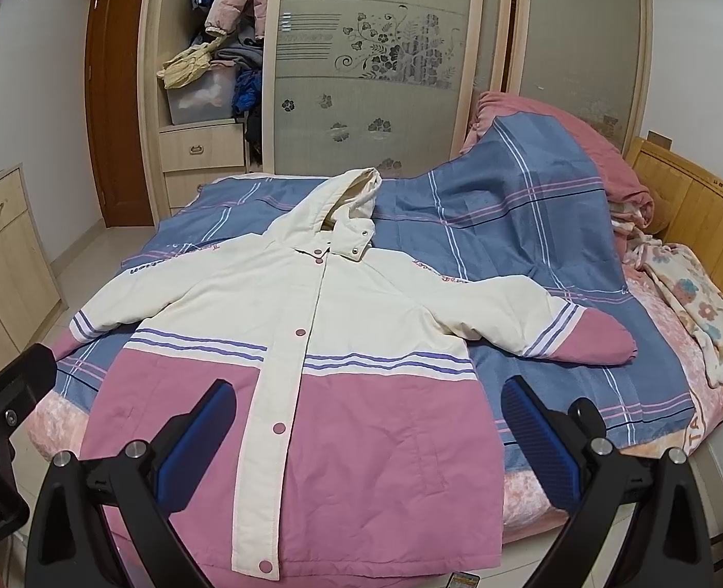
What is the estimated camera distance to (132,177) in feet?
5.292

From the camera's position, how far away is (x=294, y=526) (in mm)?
256

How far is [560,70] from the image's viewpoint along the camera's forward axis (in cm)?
94.6

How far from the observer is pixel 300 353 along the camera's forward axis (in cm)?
43.4

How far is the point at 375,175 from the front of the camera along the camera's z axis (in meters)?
0.825

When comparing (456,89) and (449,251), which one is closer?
(449,251)

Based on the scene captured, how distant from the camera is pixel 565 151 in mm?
709

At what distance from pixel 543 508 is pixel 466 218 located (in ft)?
2.497

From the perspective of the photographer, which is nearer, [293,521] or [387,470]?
[293,521]

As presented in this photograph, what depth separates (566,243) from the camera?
0.743m

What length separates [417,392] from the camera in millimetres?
393

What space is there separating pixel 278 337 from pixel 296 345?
32 mm

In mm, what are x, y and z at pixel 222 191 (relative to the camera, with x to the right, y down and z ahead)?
(-477, -348, 975)

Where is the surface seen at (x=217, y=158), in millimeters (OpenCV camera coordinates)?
(-645, -602, 1230)

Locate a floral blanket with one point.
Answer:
(705, 315)

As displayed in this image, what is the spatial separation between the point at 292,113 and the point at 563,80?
3.979 feet

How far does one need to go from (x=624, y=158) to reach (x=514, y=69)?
2.764 ft

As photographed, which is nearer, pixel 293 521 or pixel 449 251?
pixel 293 521
